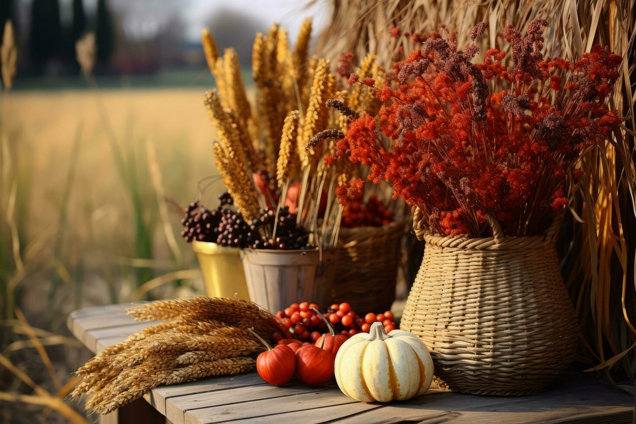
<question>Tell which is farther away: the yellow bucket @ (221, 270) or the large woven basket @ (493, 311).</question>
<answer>yellow bucket</answer>
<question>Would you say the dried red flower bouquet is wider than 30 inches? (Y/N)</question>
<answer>N.</answer>
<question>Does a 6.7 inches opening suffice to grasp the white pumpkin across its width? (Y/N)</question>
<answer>Y.</answer>
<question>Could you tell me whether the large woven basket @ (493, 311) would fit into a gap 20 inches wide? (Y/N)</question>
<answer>Y.</answer>
